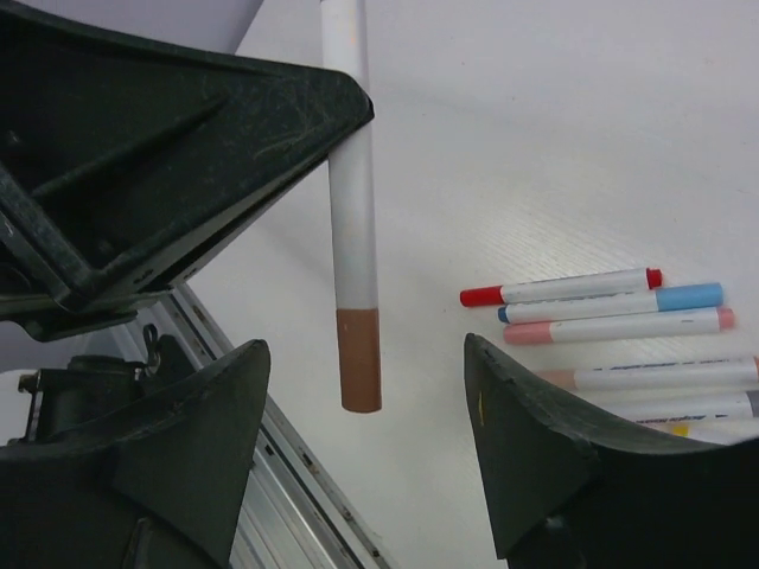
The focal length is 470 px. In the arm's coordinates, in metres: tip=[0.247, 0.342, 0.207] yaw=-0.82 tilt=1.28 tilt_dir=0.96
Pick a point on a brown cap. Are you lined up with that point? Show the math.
Brown cap: at (357, 325)
Going straight down, the gripper lands at: (365, 348)
Offset right in the image ≈ 0.009 m
Offset up in the image ≈ 0.002 m
Image right, in the arm's axes = (cos(yaw), sin(yaw)) = (cos(-0.82), sin(-0.82)) = (0.682, -0.731)
Image up, in the arm's axes = (-sin(yaw), cos(yaw)) = (0.731, 0.682)
Move = offset right × image right + offset up × image up = 0.009 × (0.682, -0.731) + 0.002 × (0.731, 0.682) = (0.008, -0.005) m
Target = tip + move = (0.247, 0.342) + (0.008, -0.005) = (0.255, 0.337) m
Length of the move = √(0.008² + (-0.005)²) = 0.009 m
Lined up (within 0.02 m)? 0.009 < 0.02, so yes
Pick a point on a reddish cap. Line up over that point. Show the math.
Reddish cap: at (476, 296)
Going straight down, the gripper lands at: (365, 348)
Offset right in the image ≈ -0.034 m, ignoring height (the point only appears right of the landing spot because of the viewpoint)
Offset up in the image ≈ 0.069 m
Image right, in the arm's axes = (cos(yaw), sin(yaw)) = (cos(-0.82), sin(-0.82)) = (0.682, -0.731)
Image up, in the arm's axes = (-sin(yaw), cos(yaw)) = (0.731, 0.682)
Move = offset right × image right + offset up × image up = -0.034 × (0.682, -0.731) + 0.069 × (0.731, 0.682) = (0.027, 0.072) m
Target = tip + move = (0.247, 0.342) + (0.027, 0.072) = (0.274, 0.414) m
Length of the move = √(0.027² + 0.072²) = 0.077 m
Lined up already (within 0.02 m)? 0.077 ≥ 0.02, so no
